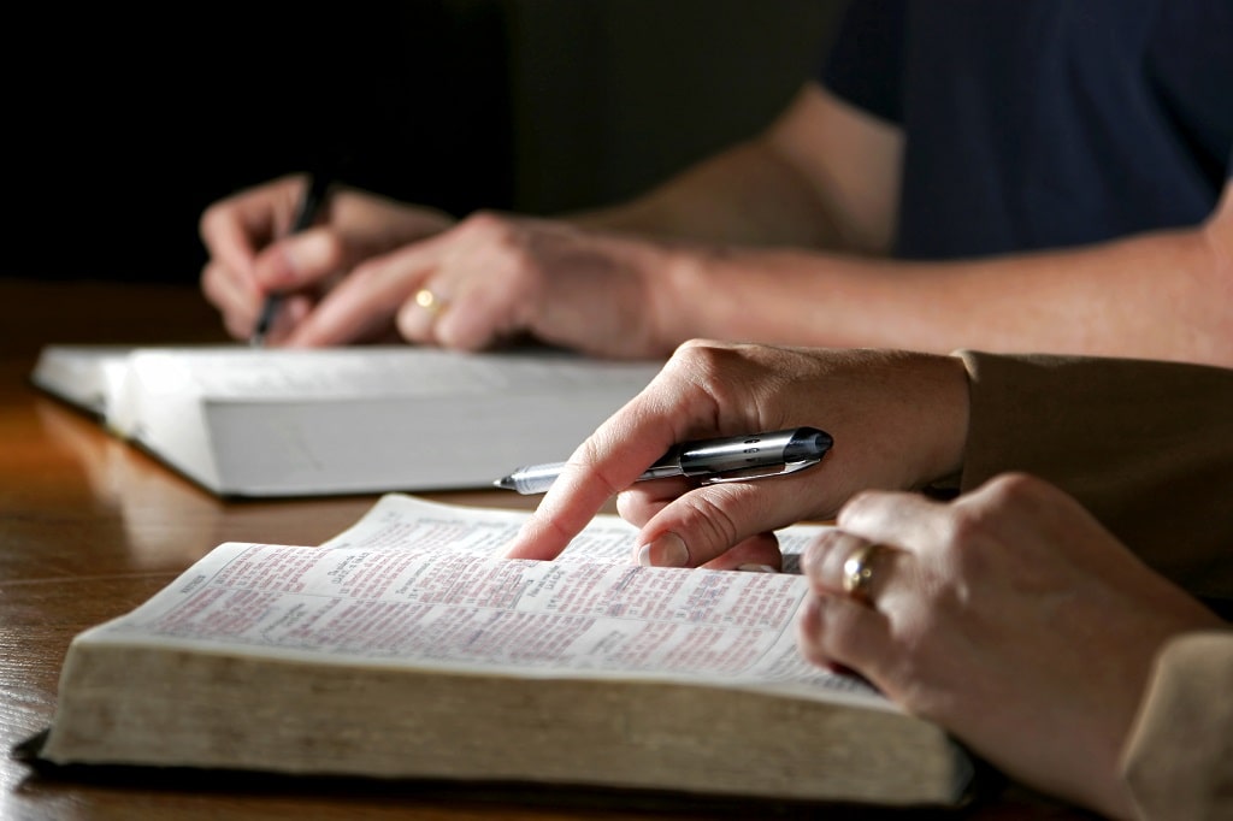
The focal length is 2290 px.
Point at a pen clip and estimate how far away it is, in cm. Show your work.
Pixel: (760, 471)
Edges: (700, 482), (821, 460)
Span in pixels = √((821 − 700)² + (482 − 460)²) = 123 px
True span ≈ 4.4 cm
Depth = focal length × true span / span in pixels = 2290 × 4.4 / 123 = 81.9 cm
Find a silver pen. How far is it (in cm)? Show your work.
Pixel: (708, 460)
Edges: (494, 482), (831, 443)
Span in pixels = √((831 − 494)² + (482 − 443)²) = 339 px
True span ≈ 12.1 cm
Depth = focal length × true span / span in pixels = 2290 × 12.1 / 339 = 81.7 cm
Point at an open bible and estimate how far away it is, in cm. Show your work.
Pixel: (489, 672)
Edges: (74, 643), (969, 761)
Span in pixels = √((969 − 74)² + (761 − 643)²) = 903 px
True span ≈ 26.1 cm
Depth = focal length × true span / span in pixels = 2290 × 26.1 / 903 = 66.2 cm
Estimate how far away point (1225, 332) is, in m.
1.08
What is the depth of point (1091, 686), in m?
0.65
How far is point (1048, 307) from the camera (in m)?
1.14
